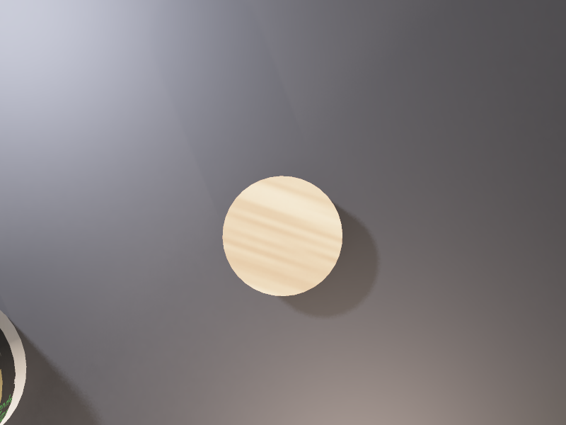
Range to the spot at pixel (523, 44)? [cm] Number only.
36.0
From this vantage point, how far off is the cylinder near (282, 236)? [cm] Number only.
32.1
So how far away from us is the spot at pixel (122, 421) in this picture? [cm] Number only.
36.2
